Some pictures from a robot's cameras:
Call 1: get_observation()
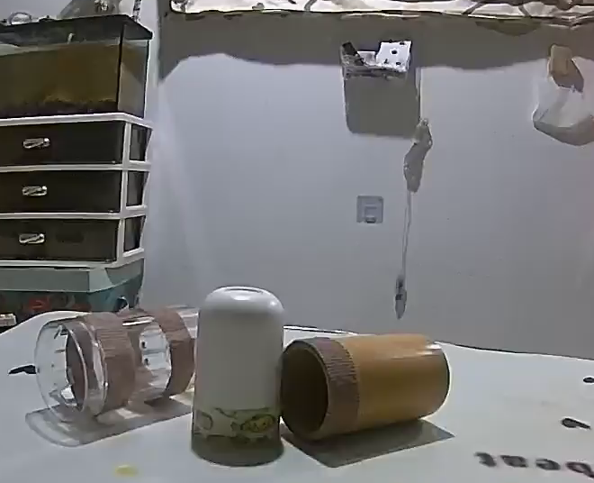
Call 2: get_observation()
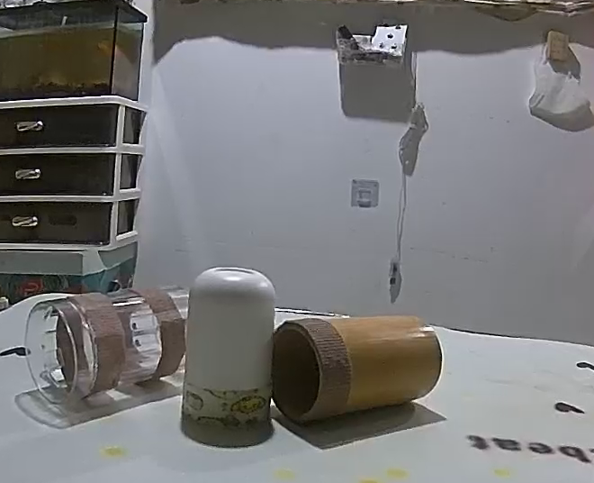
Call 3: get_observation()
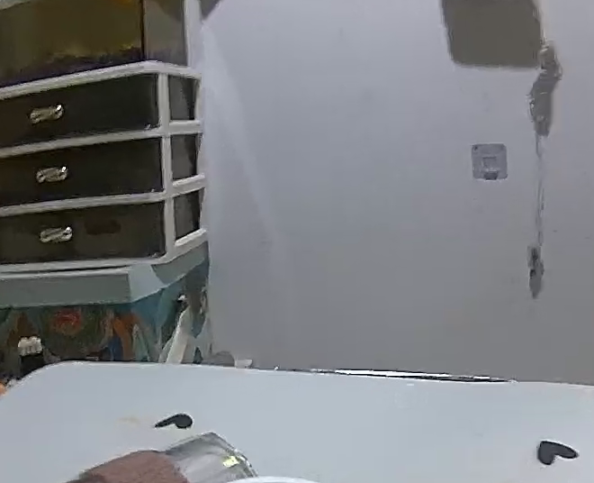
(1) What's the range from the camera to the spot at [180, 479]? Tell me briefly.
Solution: It's 0.23 m away.
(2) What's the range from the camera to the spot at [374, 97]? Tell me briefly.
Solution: Its depth is about 1.05 m.
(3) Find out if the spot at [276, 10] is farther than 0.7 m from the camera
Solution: yep
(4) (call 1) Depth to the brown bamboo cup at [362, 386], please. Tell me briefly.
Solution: Roughly 0.45 m.
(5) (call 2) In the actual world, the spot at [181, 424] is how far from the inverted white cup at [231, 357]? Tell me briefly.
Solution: 0.06 m
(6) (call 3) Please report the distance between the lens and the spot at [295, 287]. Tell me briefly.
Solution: 1.13 m.
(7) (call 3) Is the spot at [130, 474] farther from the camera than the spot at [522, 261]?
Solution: nope
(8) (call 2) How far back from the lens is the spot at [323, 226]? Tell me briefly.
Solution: I'd say 1.39 m.
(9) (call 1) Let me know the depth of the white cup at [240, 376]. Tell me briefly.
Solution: 0.45 m.
